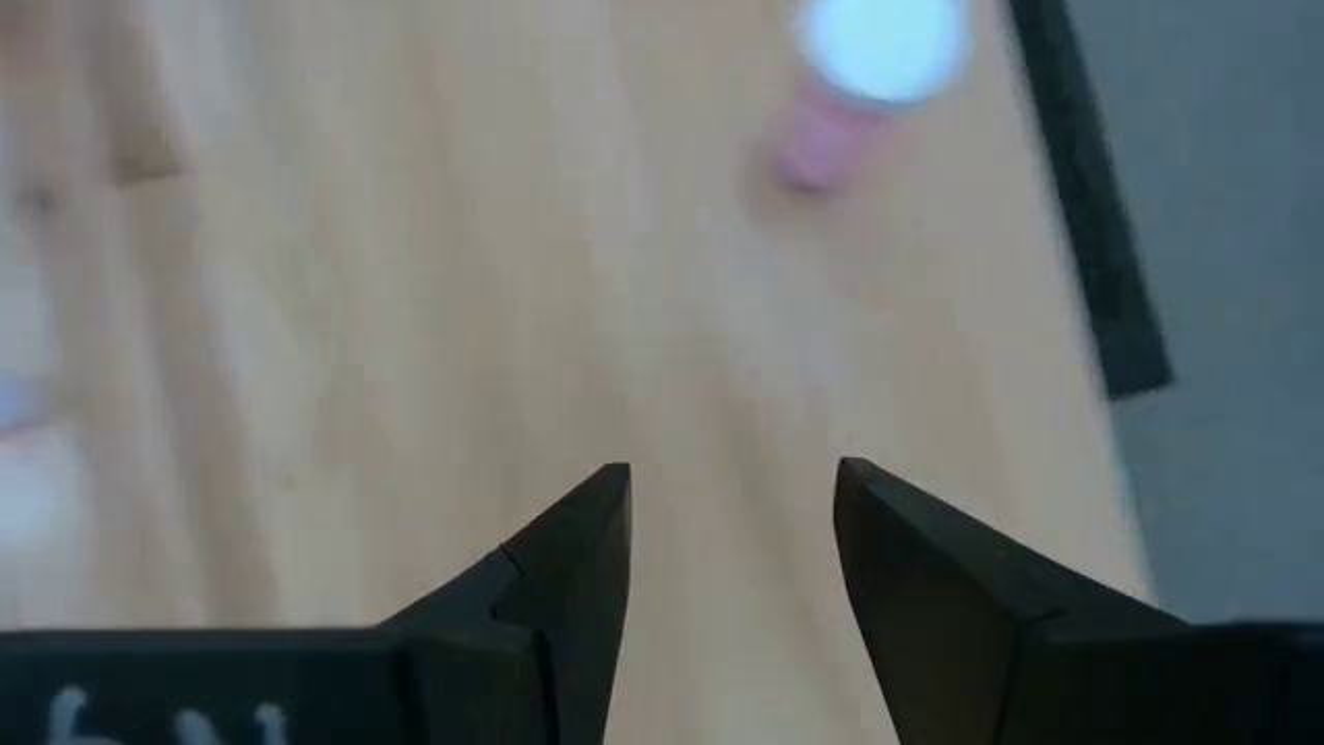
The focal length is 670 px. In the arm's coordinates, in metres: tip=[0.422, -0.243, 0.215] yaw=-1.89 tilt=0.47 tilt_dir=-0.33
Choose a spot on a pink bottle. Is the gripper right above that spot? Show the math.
Pink bottle: at (884, 48)
Where the gripper would land: (710, 475)
Gap right in the picture ≈ 0.026 m
Gap up in the picture ≈ 0.076 m
Picture right, in the arm's axes = (cos(yaw), sin(yaw)) = (cos(-1.89), sin(-1.89)) = (-0.314, -0.949)
Picture up, in the arm's axes = (-sin(yaw), cos(yaw)) = (0.949, -0.314)
Move = gap right × picture right + gap up × picture up = 0.026 × (-0.314, -0.949) + 0.076 × (0.949, -0.314) = (0.064, -0.049) m
Goal = tip + move = (0.422, -0.243) + (0.064, -0.049) = (0.486, -0.292) m
Length of the move = √(0.064² + (-0.049)²) = 0.081 m
Lined up (within 0.02 m)? 0.081 ≥ 0.02, so no
